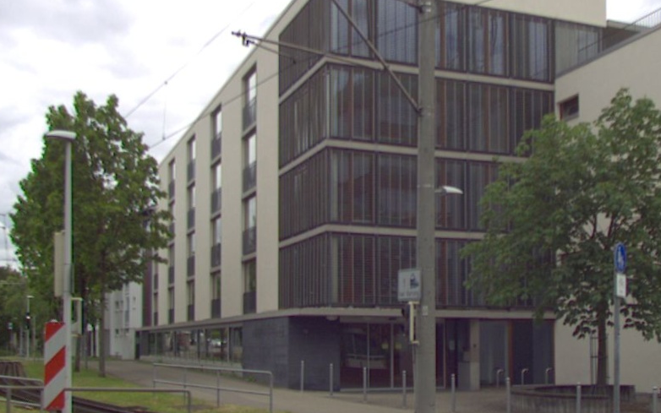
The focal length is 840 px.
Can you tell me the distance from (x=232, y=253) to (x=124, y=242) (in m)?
6.56

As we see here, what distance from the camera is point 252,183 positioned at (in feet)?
120

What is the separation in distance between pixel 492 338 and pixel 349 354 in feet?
18.6

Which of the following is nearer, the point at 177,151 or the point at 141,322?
the point at 177,151

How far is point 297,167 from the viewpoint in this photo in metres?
30.7

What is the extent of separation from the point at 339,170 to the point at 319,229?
1.99m

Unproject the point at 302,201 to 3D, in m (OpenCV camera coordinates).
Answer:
(-1.01, -0.16, 30.03)

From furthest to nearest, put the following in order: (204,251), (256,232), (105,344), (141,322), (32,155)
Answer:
(105,344) → (141,322) → (204,251) → (32,155) → (256,232)

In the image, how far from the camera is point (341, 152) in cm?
2887

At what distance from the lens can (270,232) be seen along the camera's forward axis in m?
33.5

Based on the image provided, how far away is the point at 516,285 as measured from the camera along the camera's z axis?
1909 centimetres

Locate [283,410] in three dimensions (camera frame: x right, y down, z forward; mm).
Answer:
(-989, 4119, 17245)

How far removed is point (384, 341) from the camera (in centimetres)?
3186

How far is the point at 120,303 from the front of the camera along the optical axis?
233 feet

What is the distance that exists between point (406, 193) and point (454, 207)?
7.25m

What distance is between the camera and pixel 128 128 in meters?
33.6

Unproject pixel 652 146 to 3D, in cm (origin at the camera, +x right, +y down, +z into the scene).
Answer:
(729, -130, 1915)

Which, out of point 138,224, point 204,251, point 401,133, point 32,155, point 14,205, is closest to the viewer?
point 401,133

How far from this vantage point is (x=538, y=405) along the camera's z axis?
61.5ft

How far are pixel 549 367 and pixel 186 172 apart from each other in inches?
1085

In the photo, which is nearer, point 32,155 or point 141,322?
point 32,155

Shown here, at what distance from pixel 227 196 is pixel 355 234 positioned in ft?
45.6

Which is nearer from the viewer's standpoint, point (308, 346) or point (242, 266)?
point (308, 346)
